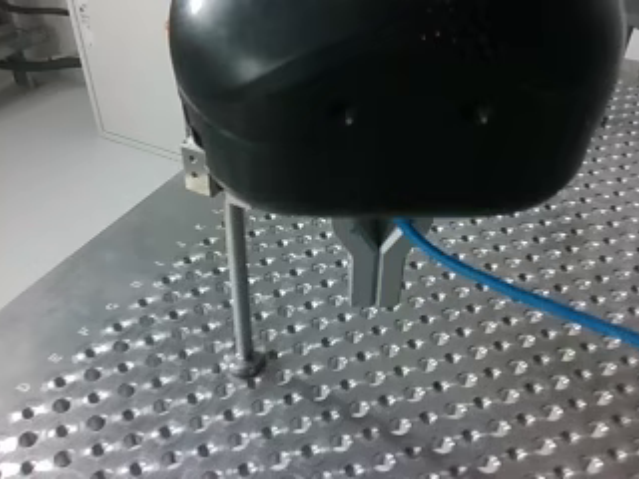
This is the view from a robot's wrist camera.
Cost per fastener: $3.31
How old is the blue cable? The photo can't tell me the cable's age.
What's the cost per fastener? $3.31 per fastener
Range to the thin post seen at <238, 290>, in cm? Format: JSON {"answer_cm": 26.5}
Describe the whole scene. A glossy dark housing fills the top of the view, with two grey gripper-like jaws below it and a thin metal rod to the left. Beneath them is a shiny metal surface covered in rows of holes, and a blue cable runs off to the right. A pale floor and a white panel are visible in the upper left.
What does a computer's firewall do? It filters network traffic to block unwanted connections.
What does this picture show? It shows a dark, rounded device with grey jaws above a metal plate full of holes, with a thin metal rod and a blue cable nearby.
